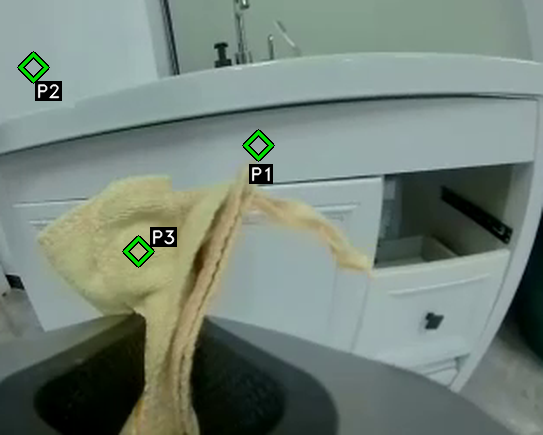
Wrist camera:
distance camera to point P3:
8.8 cm
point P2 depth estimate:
58.5 cm
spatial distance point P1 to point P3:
25.8 cm
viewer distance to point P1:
32.2 cm
